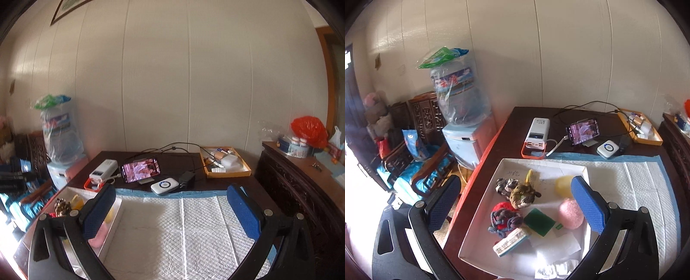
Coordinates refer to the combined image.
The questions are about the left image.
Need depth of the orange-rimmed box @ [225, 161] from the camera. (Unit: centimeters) It's roughly 58.3 cm from the lens.
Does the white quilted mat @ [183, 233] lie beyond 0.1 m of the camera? Yes
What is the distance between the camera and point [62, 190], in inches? It's 15.7 in away.
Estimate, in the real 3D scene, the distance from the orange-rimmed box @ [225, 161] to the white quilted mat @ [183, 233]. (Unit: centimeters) Approximately 39.5 cm.
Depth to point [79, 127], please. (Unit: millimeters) I'd estimate 800 mm.
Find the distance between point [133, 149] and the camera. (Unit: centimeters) Roughly 83.5 cm from the viewpoint.
